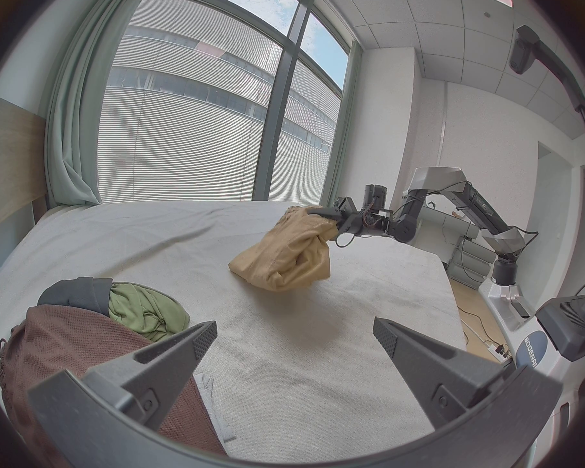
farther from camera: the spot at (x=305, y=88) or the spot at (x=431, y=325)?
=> spot at (x=305, y=88)
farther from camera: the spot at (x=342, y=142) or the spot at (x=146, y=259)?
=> spot at (x=342, y=142)
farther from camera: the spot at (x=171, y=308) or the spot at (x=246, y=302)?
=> spot at (x=246, y=302)
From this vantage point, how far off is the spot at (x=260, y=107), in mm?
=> 1274
